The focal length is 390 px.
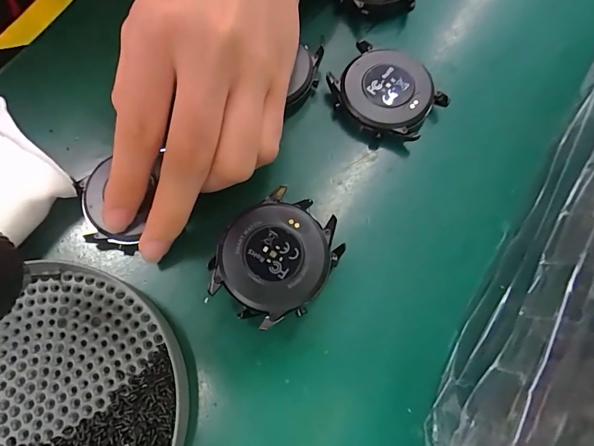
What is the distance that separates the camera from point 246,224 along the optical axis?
15.9 centimetres

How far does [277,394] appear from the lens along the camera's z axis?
0.216 metres

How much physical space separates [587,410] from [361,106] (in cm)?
13.8

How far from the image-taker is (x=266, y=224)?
6.29 inches

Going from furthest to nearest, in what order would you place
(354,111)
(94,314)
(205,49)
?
(354,111)
(94,314)
(205,49)

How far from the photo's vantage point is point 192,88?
0.448 ft

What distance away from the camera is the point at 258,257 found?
0.512 ft

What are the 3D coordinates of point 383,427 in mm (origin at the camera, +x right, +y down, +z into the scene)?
(36, 87, 172)

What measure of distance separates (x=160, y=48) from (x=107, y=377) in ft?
0.417

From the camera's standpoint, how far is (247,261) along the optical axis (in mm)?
155

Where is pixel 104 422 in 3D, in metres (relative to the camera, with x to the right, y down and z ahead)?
(-0.073, 0.076, 0.144)

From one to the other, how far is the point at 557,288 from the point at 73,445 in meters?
0.173

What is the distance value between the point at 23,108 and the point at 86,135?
39 millimetres

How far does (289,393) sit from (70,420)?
10.9 cm

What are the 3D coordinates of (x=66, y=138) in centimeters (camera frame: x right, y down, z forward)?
(-11.7, -4.3, 18.9)

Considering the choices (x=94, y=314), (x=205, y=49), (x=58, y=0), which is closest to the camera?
(x=205, y=49)

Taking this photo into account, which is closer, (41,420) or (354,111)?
(41,420)

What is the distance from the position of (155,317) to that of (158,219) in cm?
4.1

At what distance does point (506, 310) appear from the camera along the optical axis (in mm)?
147

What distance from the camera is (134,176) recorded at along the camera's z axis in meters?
0.153

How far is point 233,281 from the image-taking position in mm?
154

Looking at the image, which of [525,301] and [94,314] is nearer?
[525,301]

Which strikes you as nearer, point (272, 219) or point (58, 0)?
point (272, 219)
